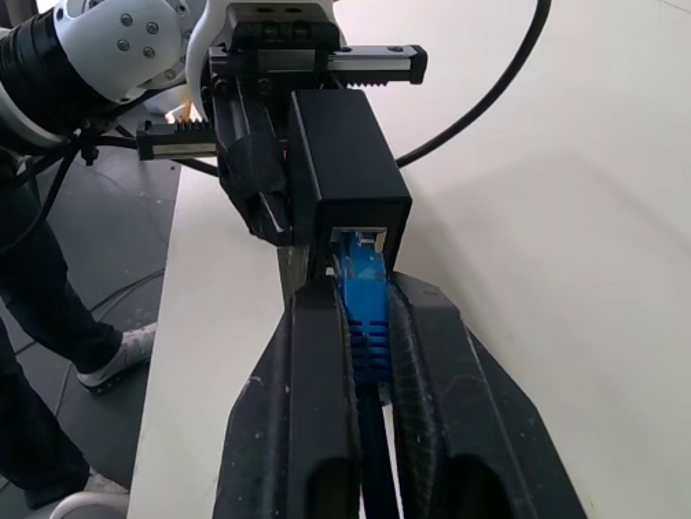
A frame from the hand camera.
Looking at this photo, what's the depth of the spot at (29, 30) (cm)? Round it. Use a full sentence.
The distance between the lens and the spot at (29, 30) is 24 centimetres.
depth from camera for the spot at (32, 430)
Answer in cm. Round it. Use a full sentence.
Seen from the camera, the spot at (32, 430) lies at a depth of 89 centimetres.
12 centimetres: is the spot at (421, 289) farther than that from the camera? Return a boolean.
false
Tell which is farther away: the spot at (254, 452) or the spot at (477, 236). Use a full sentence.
Comparing the spot at (477, 236) and the spot at (254, 452), the more distant object is the spot at (477, 236).
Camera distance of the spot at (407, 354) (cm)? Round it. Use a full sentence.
In camera coordinates, the spot at (407, 354) has a depth of 7 centimetres.
